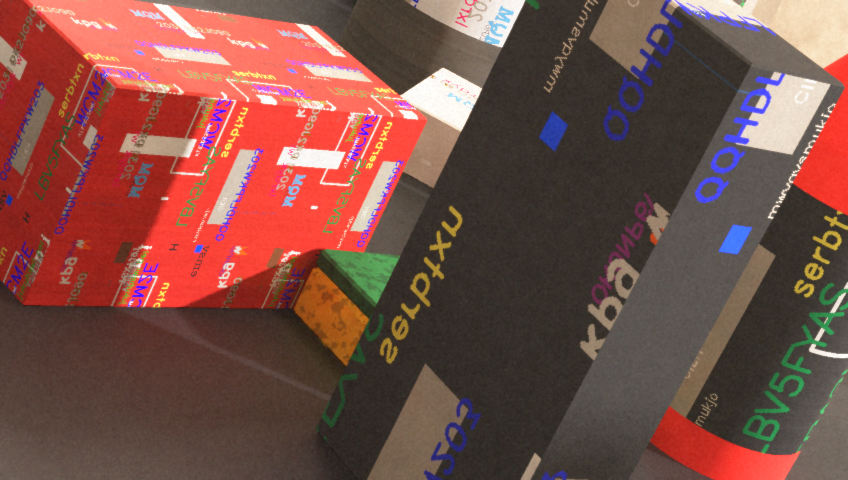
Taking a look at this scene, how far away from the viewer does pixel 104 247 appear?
2.224 ft

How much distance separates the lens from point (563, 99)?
616 mm

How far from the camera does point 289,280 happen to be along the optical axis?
2.432 feet

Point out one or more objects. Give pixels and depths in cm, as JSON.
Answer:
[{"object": "box", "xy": [184, 155], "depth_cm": 67.8}]

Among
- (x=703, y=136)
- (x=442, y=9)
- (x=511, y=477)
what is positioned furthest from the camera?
(x=442, y=9)

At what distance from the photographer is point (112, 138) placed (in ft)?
2.148

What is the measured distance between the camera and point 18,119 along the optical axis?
674 mm

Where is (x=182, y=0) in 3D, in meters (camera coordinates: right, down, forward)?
(-0.105, -0.104, 0.988)

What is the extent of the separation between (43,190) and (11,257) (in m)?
0.024

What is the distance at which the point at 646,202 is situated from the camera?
590mm

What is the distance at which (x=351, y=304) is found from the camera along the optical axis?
2.390 feet

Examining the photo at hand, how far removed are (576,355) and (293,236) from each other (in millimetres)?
155

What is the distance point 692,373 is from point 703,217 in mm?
191

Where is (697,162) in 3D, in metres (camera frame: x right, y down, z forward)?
(0.069, -0.020, 0.578)

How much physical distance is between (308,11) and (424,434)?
17.45 inches

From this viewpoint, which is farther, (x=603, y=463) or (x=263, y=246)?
(x=263, y=246)

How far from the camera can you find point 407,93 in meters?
0.915

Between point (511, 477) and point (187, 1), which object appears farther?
point (187, 1)
